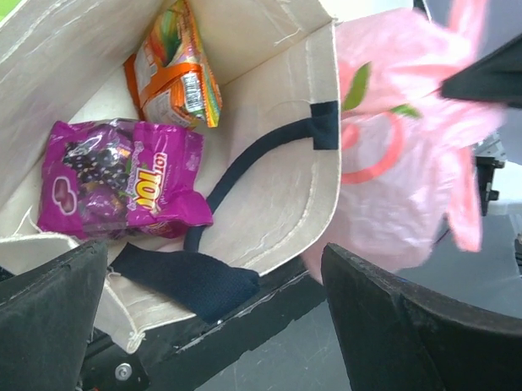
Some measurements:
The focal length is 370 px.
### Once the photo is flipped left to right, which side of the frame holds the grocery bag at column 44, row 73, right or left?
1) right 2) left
1

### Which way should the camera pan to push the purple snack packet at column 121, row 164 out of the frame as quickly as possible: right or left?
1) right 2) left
1

